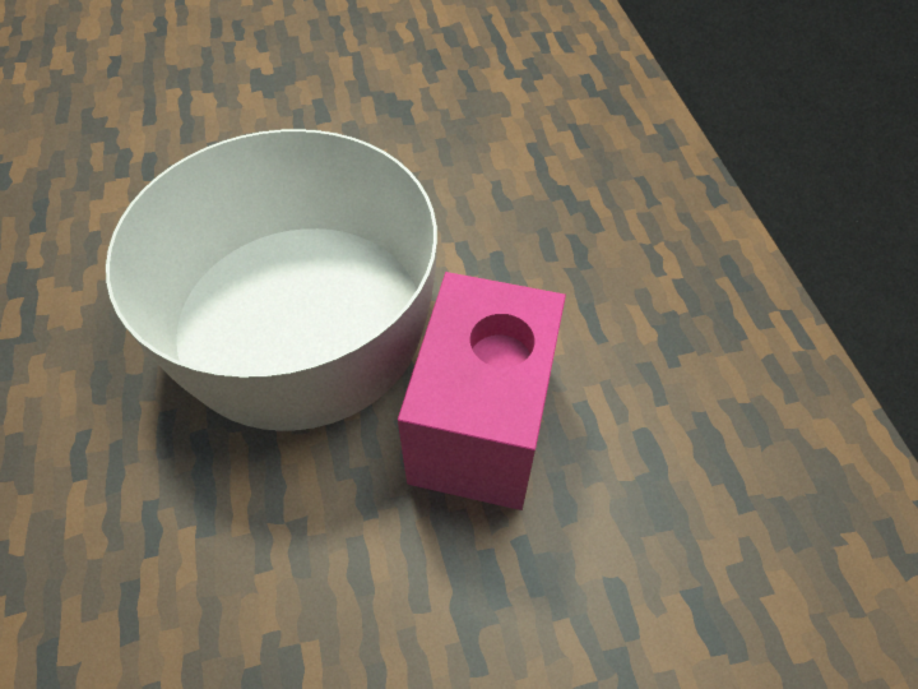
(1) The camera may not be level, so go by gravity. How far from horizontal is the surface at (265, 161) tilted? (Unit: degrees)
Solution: Around 85 degrees
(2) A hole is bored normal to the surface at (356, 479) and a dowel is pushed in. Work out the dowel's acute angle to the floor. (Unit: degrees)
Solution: Around 90 degrees
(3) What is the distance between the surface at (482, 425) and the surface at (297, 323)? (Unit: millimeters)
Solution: Around 171 mm
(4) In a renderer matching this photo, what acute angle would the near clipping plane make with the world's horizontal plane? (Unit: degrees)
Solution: Around 34 degrees
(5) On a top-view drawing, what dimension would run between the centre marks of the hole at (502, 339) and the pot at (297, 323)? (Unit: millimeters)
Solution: Around 137 mm
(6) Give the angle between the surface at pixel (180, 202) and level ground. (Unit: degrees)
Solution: Around 84 degrees
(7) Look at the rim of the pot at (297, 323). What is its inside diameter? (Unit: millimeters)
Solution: Around 172 mm
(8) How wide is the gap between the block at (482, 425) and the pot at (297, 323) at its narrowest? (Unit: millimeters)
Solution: Around 7 mm
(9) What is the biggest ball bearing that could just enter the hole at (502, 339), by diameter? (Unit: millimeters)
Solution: Around 32 mm
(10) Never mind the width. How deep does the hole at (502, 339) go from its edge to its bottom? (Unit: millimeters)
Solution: Around 19 mm
